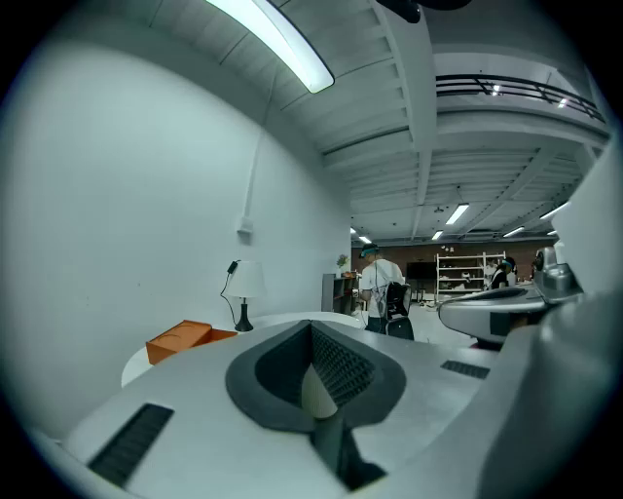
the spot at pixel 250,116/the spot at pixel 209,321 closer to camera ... the spot at pixel 209,321
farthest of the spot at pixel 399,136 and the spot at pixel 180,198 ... the spot at pixel 399,136
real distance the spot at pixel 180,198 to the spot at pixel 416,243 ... 5.5m
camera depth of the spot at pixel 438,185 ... 1.9m
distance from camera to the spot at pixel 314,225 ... 1.5m
